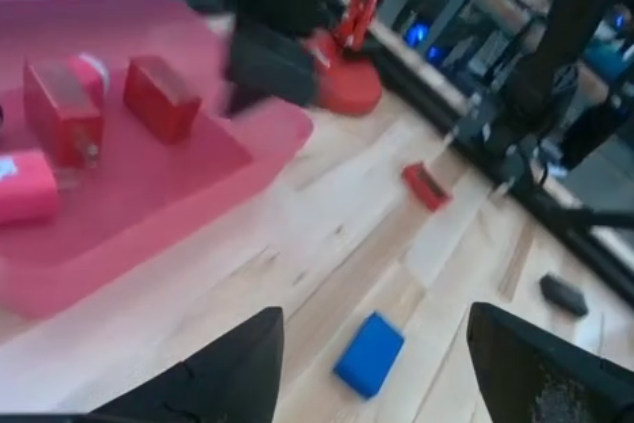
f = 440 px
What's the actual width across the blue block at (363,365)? 3.7 cm
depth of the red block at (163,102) 35.3 cm
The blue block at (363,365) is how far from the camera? 32.5 cm
